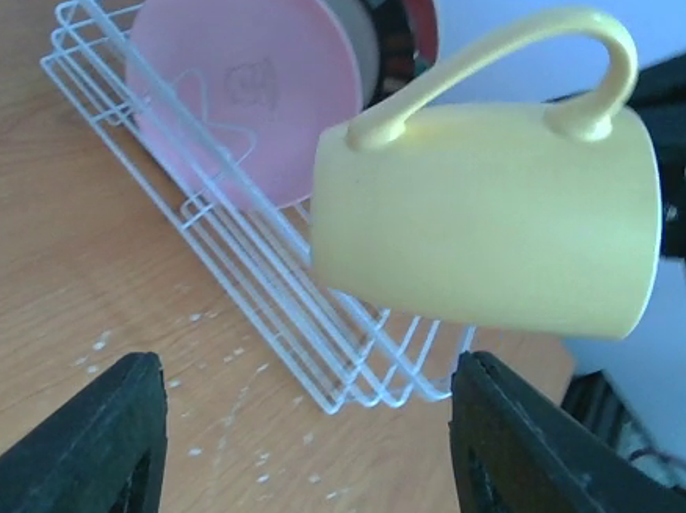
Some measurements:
How far forward of the tool tip is the pink plate near 251,50, along the tool axis?
Answer: 15.7 inches
At what distance from the camera does the mug near 475,215 appear?
Answer: 7.3 inches
Based on this wrist cam shot, is the mug near 475,215 left of where the TCP is now? Return a boolean.
Answer: false
Should the end effector go left or right so it's aligned with the pink plate near 251,50?
Answer: left
